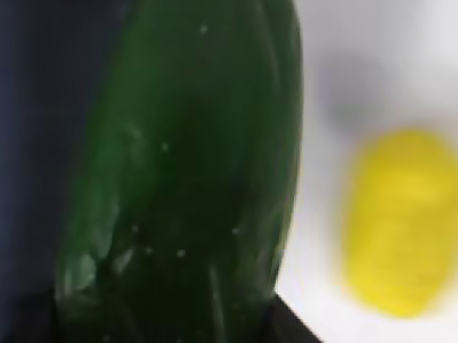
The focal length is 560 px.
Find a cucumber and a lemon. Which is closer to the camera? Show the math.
Cucumber: at (179, 219), depth ≈ 9.1 cm
Lemon: at (410, 188), depth ≈ 18.6 cm
Depths: 9.1 < 18.6
Answer: cucumber
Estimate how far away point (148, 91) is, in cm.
8.8
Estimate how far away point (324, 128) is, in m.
0.236
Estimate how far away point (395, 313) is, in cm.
21.1
